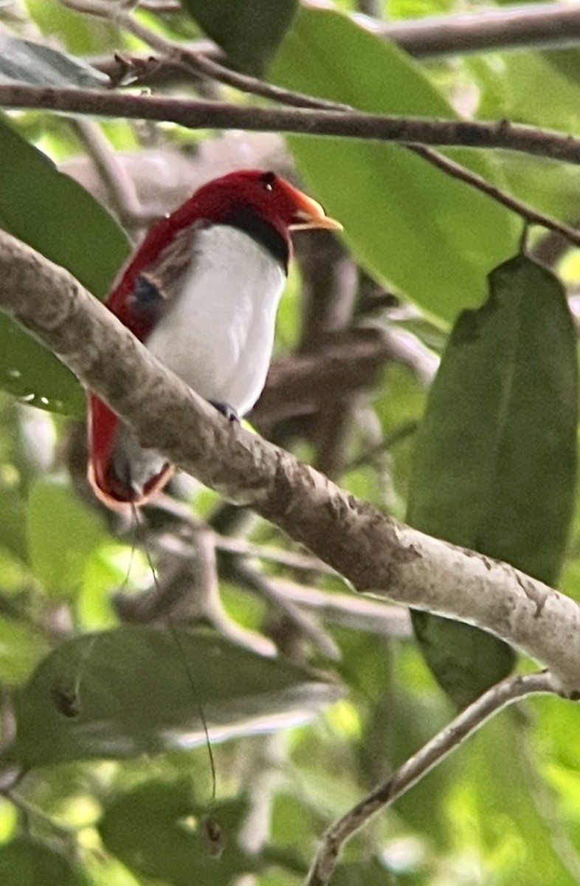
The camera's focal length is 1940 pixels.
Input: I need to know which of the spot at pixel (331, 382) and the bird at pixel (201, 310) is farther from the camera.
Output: spot at pixel (331, 382)
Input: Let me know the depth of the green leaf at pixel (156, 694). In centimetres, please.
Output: 82.7
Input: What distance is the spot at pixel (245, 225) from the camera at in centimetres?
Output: 77.0
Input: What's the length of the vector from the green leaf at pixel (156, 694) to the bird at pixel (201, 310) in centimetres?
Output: 18.9
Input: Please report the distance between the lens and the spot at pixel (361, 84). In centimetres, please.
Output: 78.7
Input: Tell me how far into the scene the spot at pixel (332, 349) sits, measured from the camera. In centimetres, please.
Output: 109.5
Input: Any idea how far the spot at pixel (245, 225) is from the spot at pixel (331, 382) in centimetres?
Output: 33.0
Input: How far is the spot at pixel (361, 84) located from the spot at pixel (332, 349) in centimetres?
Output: 32.2
